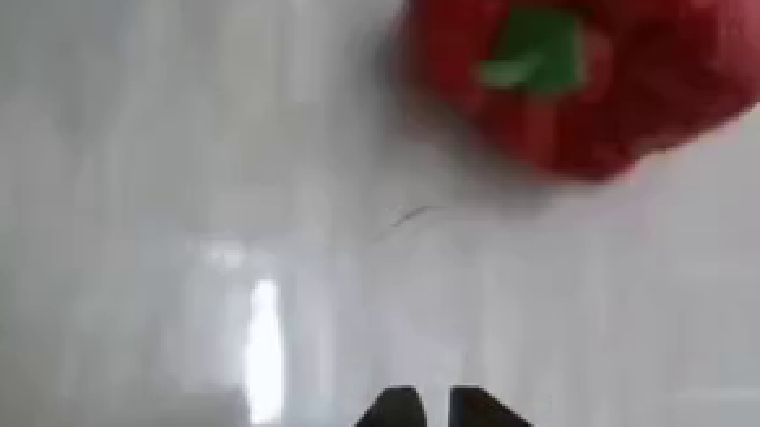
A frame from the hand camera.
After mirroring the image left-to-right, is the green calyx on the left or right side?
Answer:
Left
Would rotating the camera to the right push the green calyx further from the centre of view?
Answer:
No
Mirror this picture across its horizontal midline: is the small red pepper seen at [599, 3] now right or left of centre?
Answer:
Right
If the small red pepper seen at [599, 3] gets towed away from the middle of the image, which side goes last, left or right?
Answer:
Left
